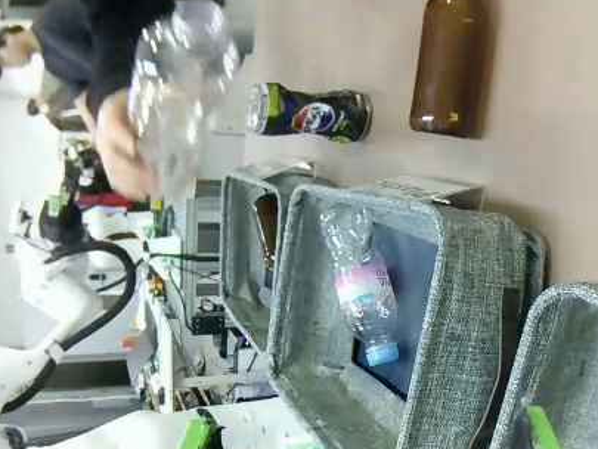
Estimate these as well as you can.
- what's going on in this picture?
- someone is holding a clear plastic item near a table with a can, a bottle and grey fabric bins, with robot arms in the background.
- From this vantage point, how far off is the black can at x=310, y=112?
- 22.7 inches.
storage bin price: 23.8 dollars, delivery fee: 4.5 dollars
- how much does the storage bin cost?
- the storage bin costs 23.8 dollars.
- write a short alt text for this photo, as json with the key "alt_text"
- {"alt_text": "a sorting setup with grey fabric bins, bottles and a drink can on a table"}
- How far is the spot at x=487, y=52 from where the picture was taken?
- 16.5 inches.
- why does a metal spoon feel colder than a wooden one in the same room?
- metal conducts heat away from your hand faster than wood does.
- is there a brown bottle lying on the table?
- yes, there is
